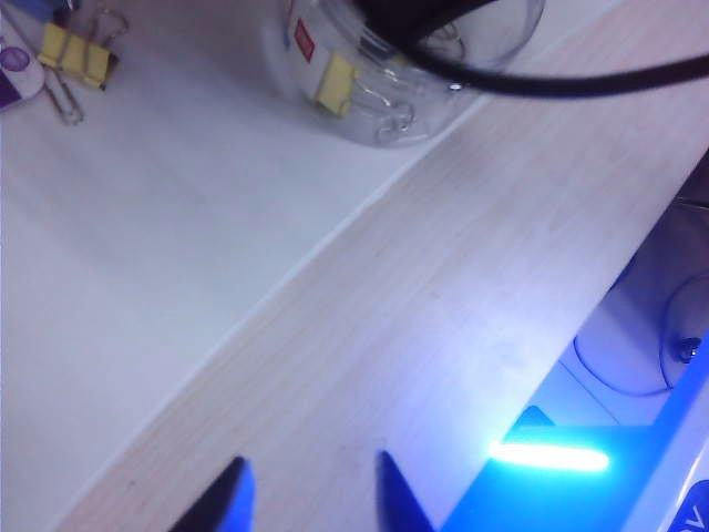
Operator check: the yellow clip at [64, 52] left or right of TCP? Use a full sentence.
To grasp the yellow clip at [64, 52], the jaws have to slide left.
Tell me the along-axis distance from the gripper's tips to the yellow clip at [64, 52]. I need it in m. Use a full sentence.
The yellow clip at [64, 52] lies ahead of the gripper tips, along the gripper axis, by 0.152 m.
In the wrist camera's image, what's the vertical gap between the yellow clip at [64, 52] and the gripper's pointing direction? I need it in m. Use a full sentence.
The TCP, moving up or down in the tool frame to center on the yellow clip at [64, 52], needs to go 0.057 m up.
